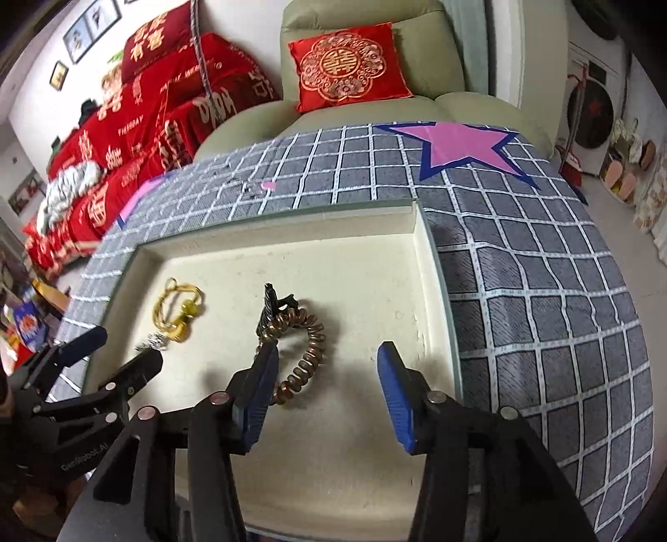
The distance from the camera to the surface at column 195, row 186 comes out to 337 mm.
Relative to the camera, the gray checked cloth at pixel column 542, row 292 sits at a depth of 145 mm.
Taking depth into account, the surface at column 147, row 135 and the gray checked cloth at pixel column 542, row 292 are 1843 mm apart.
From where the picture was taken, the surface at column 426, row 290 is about 162 mm away.
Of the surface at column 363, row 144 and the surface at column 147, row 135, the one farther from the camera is the surface at column 147, row 135.
